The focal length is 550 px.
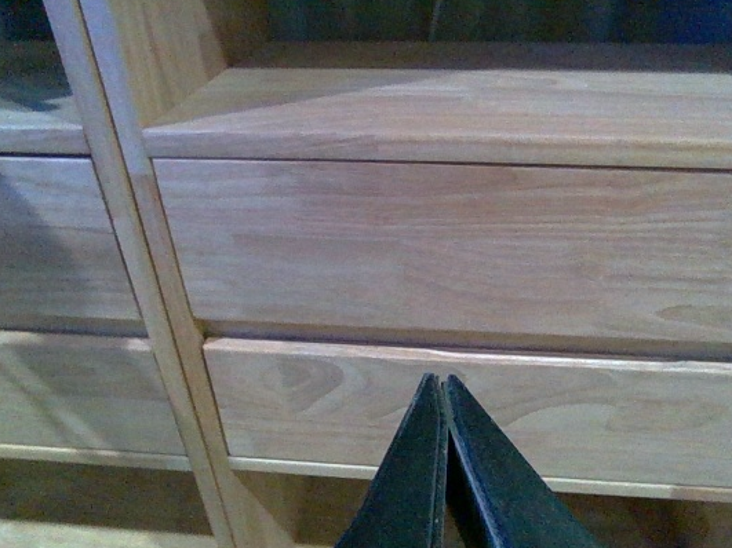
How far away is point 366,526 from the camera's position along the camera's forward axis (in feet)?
0.21

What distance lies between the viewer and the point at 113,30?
314mm

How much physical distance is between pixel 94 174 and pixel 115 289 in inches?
3.80

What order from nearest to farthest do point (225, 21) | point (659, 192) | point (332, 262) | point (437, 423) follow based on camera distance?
point (437, 423)
point (659, 192)
point (332, 262)
point (225, 21)

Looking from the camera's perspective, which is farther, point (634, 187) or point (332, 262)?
point (332, 262)

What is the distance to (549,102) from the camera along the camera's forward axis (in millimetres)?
375

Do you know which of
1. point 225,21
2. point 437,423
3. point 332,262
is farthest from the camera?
point 225,21

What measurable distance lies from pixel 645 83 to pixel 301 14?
440mm

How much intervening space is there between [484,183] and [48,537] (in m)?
0.94

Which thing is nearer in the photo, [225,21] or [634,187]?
[634,187]

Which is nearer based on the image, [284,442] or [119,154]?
[119,154]

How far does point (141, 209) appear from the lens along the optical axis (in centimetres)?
37.6

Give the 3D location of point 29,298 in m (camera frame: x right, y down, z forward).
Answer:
(-0.263, 0.019, 0.440)

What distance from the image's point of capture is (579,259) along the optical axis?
355mm

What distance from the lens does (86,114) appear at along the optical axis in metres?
0.34

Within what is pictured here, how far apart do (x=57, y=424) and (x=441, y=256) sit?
40.4 centimetres

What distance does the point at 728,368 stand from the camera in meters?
0.40

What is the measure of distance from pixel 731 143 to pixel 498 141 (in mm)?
134

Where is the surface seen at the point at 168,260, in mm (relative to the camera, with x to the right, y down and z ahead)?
(-140, -9, 398)

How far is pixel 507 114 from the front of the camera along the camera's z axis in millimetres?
351

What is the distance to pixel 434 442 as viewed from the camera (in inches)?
3.06

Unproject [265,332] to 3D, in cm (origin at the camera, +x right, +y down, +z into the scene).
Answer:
(-7.9, 4.6, 43.8)

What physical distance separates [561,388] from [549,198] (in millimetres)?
168
